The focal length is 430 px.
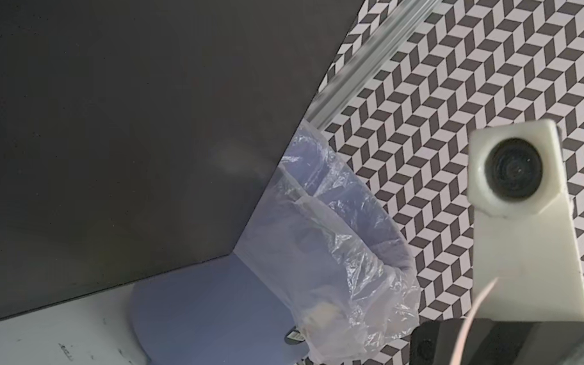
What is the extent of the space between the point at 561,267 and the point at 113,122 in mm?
192

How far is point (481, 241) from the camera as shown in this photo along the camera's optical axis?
155mm

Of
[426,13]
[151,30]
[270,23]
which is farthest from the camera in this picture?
[426,13]

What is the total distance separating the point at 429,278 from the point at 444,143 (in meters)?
0.219

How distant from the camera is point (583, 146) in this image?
603mm

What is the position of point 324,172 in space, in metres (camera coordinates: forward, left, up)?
(0.603, -0.050, 0.010)

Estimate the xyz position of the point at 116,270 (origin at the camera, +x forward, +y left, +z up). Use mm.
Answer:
(269, 94, -49)

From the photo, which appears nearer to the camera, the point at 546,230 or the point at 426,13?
the point at 546,230

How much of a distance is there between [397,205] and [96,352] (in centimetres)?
48.2

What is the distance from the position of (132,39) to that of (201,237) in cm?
15.2

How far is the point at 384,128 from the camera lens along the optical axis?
2.522ft

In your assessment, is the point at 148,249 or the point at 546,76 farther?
the point at 546,76

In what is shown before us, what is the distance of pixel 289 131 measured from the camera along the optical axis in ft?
1.057

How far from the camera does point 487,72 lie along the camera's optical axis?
0.690m

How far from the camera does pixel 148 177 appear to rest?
24.7cm

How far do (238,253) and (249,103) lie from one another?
0.199m

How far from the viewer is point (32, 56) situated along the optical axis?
6.84 inches

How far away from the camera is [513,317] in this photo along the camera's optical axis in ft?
0.463

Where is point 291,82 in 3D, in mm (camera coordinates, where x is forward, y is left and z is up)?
(289, -4, 57)

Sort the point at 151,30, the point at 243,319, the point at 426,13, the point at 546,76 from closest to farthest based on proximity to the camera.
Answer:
the point at 151,30 < the point at 243,319 < the point at 546,76 < the point at 426,13

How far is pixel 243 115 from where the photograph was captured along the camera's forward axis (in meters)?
0.275

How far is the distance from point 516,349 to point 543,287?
0.026 metres
